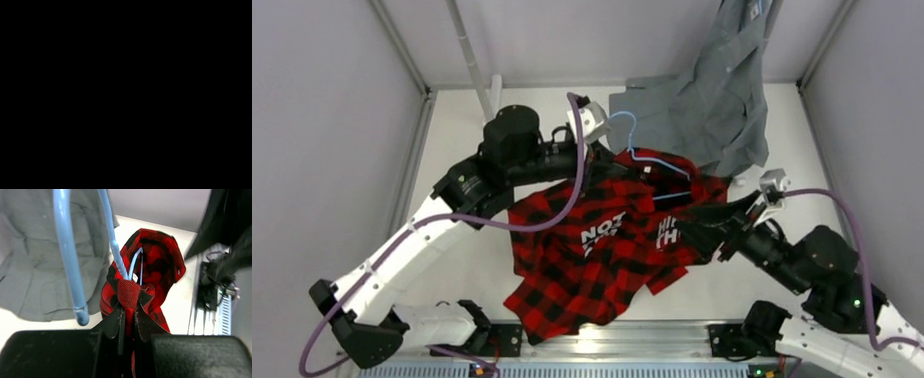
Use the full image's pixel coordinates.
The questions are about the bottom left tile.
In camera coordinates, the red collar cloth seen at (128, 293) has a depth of 11 cm.
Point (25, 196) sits 41 cm from the camera.
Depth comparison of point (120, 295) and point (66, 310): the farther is point (66, 310).
